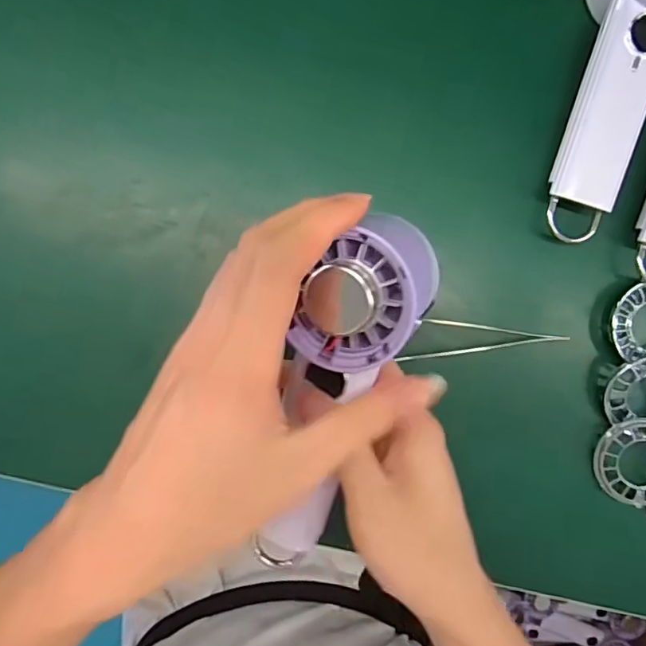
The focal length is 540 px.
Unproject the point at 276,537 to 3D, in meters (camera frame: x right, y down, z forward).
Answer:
(-0.024, 0.116, 0.301)

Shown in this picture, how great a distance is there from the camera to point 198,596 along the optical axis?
0.426m

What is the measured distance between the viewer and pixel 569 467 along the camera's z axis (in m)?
0.355

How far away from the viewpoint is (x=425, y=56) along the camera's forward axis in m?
0.442

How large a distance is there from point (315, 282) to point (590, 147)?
0.622ft

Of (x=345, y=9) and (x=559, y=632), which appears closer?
(x=345, y=9)

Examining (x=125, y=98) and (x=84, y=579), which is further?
(x=125, y=98)

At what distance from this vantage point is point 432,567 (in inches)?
9.33

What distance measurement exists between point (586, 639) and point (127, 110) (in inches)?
48.82

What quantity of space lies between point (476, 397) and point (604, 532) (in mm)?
125

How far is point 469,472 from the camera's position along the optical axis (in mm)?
415

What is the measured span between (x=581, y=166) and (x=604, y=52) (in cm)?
6.5

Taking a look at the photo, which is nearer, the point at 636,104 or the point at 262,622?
the point at 636,104

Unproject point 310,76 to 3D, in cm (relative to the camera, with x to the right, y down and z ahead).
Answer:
(-1.0, -21.3, 45.6)

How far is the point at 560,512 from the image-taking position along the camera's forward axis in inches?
14.10

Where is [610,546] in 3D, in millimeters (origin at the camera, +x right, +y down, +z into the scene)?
(189, 146, 342)

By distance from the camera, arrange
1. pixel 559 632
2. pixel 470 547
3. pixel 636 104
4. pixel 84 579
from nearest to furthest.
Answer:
1. pixel 84 579
2. pixel 470 547
3. pixel 636 104
4. pixel 559 632

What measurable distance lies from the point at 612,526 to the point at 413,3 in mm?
427

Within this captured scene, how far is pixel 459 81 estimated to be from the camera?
435 mm

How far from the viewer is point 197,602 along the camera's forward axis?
1.393 ft

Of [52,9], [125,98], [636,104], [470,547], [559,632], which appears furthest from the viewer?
[559,632]

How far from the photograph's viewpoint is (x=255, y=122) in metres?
0.456

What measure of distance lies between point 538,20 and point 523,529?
1.257 feet
